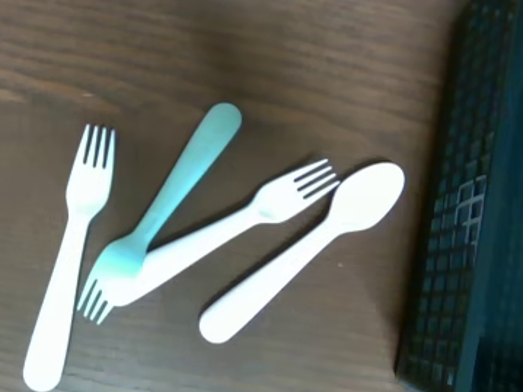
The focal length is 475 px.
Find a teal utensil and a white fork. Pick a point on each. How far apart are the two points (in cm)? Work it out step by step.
Teal utensil: at (186, 169), depth ≈ 29.8 cm
White fork: at (70, 264), depth ≈ 28.9 cm
Gap across the image ≈ 9.3 cm
Depth gap = 29.8 - 28.9 = 0.9 cm
Straight-line distance = sqrt(gap across the image^2 + depth gap^2) = sqrt(9.3^2 + 0.9^2) = 9.3 cm
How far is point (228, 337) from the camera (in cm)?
28.9
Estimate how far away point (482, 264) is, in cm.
23.1
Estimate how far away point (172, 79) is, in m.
0.31
